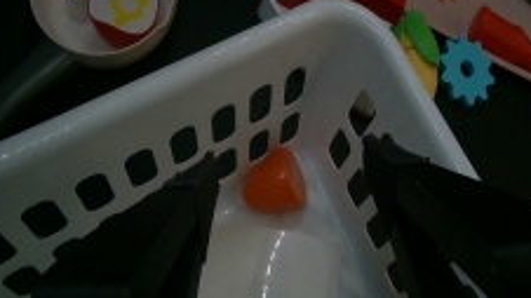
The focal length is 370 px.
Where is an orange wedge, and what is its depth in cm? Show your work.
Location: (273, 181)
Endpoints: (245, 179), (304, 179)
Size in the image = 304 - 245 = 59 px
True size ≈ 4.3 cm
Depth = focal length × true size / size in the image = 370 × 4.3 / 59 = 27.0 cm
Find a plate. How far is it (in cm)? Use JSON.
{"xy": [62, 10], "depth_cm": 30.8}
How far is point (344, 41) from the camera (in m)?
0.22
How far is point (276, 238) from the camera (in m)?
0.27
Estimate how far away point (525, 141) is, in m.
0.34
